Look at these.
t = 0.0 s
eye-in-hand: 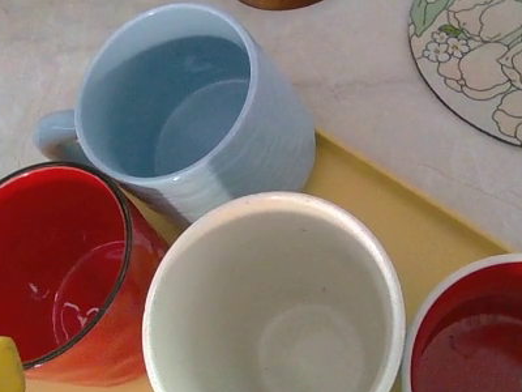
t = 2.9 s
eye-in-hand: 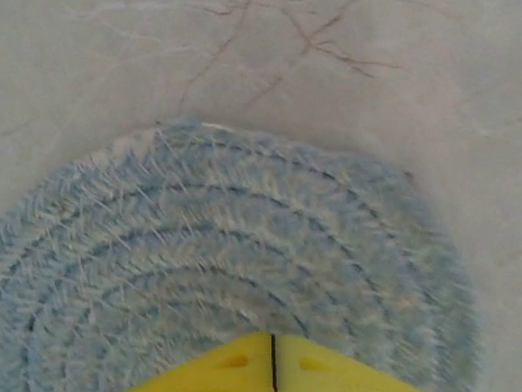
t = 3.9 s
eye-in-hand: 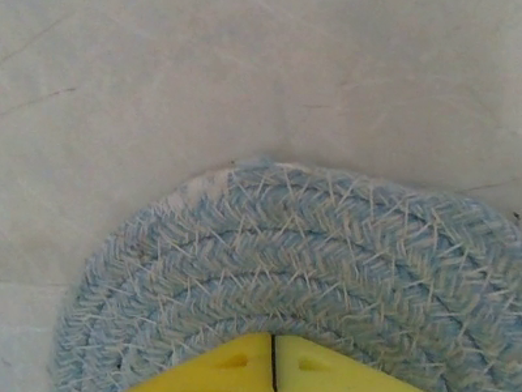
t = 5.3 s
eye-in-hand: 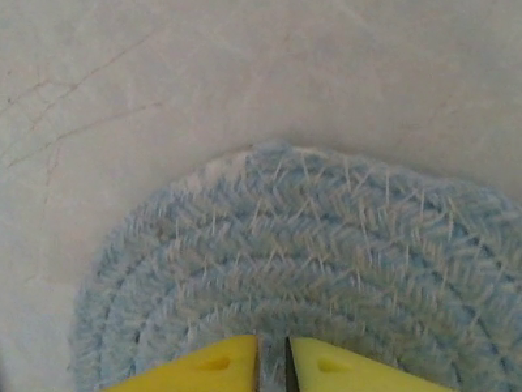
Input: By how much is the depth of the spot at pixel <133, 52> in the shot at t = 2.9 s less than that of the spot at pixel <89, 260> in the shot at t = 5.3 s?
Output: 21 mm
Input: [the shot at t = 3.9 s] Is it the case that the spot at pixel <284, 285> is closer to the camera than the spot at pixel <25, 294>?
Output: yes
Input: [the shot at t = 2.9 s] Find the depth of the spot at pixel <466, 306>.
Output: 104 mm
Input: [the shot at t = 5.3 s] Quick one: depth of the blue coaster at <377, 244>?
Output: 89 mm
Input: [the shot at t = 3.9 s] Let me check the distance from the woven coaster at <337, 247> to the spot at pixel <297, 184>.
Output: 13 mm
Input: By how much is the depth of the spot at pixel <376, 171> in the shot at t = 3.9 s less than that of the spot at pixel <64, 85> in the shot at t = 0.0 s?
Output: 285 mm
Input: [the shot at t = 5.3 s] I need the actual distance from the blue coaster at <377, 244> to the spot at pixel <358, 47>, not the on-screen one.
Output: 34 mm
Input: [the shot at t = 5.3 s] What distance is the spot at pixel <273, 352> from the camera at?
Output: 100 mm
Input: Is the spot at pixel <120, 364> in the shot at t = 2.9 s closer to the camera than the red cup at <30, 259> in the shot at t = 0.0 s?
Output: yes
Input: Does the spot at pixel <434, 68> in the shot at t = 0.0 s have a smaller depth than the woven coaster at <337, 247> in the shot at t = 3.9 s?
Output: no
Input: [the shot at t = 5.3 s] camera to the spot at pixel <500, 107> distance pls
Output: 79 mm
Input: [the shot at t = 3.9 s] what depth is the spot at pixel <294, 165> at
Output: 88 mm
